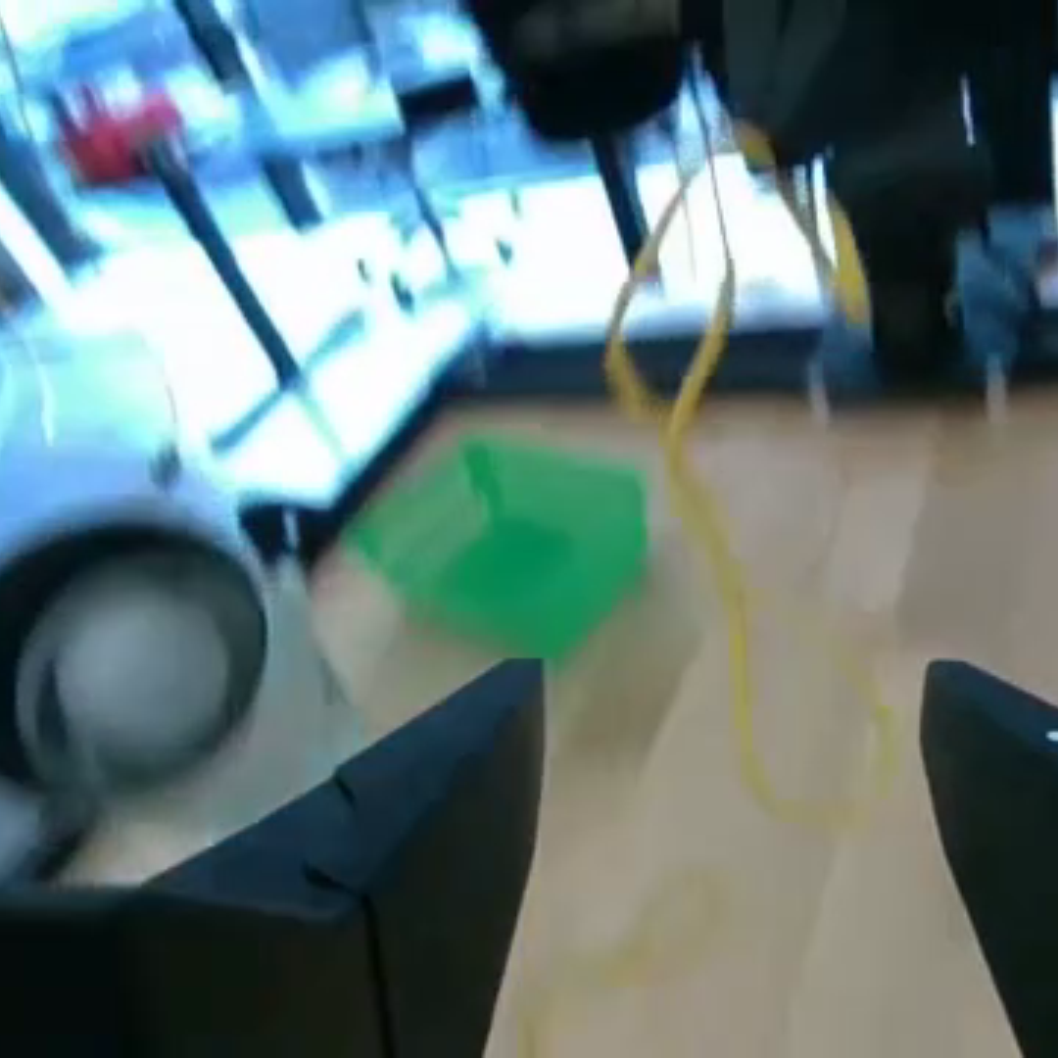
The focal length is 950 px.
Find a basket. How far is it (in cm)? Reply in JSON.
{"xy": [501, 539], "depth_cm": 59.4}
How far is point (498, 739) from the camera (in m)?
0.083
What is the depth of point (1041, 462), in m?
0.514
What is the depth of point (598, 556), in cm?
49.2
